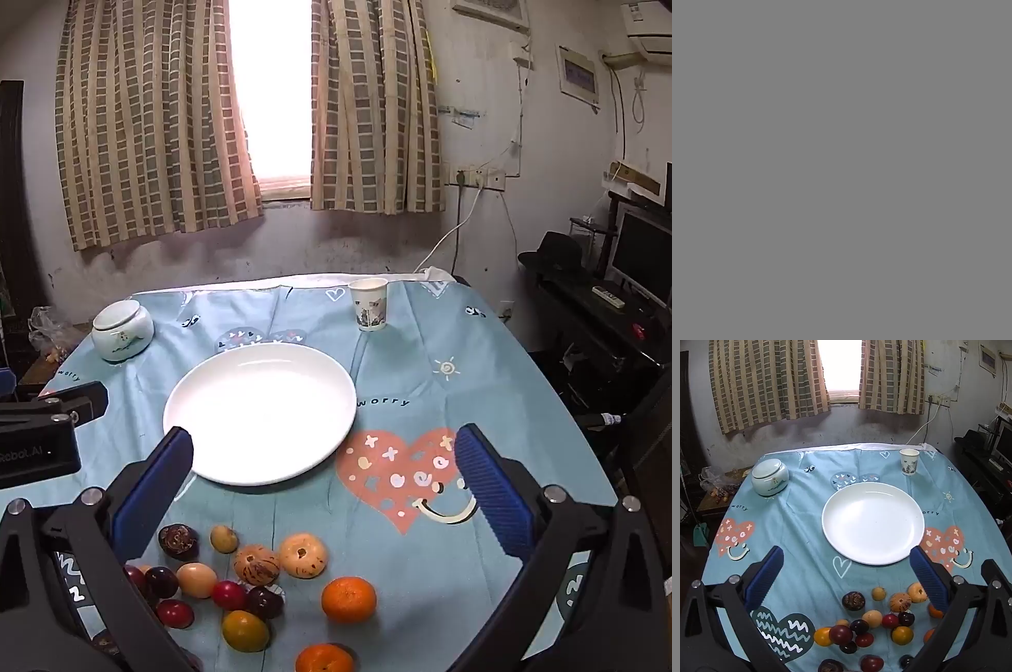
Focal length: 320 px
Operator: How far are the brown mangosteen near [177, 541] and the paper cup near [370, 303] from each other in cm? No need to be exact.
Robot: 46 cm
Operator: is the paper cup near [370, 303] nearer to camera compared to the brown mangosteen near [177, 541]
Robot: no
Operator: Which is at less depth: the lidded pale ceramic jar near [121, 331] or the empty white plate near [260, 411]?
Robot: the empty white plate
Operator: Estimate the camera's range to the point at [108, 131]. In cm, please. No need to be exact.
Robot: 80 cm
